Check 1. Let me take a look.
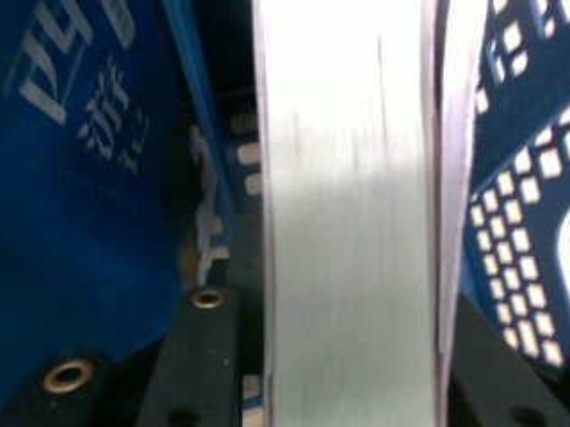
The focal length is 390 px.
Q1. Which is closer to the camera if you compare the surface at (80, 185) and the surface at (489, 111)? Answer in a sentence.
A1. The surface at (80, 185) is nearer.

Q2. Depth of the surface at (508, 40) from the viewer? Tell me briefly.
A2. Maybe 4.1 in.

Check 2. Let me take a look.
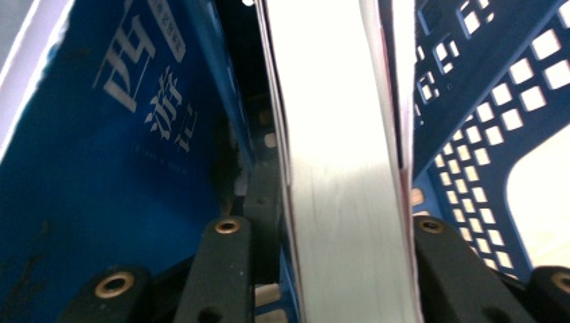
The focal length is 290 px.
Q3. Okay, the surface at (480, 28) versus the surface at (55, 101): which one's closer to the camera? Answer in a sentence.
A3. The surface at (55, 101) sits closer.

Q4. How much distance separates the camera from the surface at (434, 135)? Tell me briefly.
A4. Around 4.9 in.

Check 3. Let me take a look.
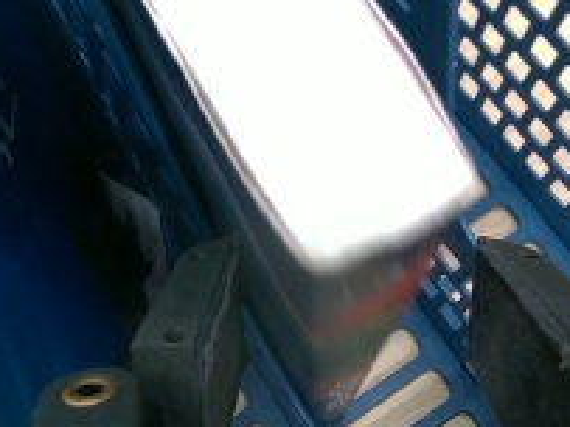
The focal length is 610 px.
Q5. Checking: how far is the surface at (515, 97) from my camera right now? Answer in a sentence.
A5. It's roughly 12.1 in from the lens.

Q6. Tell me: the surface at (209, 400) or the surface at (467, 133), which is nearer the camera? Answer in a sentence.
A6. The nearer one is the surface at (209, 400).

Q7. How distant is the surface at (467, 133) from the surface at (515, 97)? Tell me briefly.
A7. About 1.3 in apart.

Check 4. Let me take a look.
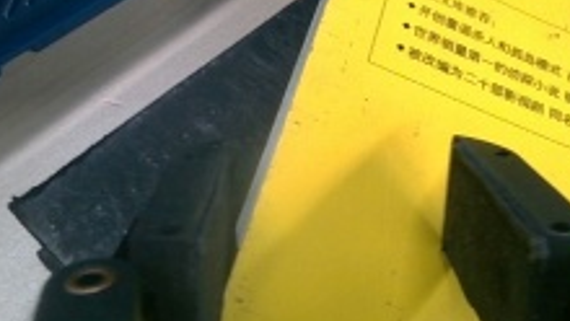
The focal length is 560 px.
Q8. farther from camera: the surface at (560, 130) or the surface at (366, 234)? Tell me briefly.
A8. The surface at (560, 130), I'd say.

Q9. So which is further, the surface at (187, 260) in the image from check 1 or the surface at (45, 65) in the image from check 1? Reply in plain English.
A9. The surface at (187, 260) in the image from check 1, by depth.

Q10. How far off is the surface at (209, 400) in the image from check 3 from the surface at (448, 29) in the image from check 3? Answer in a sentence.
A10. My estimate is 5.0 in.

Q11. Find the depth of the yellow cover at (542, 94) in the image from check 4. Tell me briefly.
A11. 4.8 in, roughly.

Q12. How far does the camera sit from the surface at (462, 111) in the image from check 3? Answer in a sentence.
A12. I'd estimate 12.9 in.

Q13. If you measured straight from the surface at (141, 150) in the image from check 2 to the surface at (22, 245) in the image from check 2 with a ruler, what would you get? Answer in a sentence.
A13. They're about 1.6 in apart.

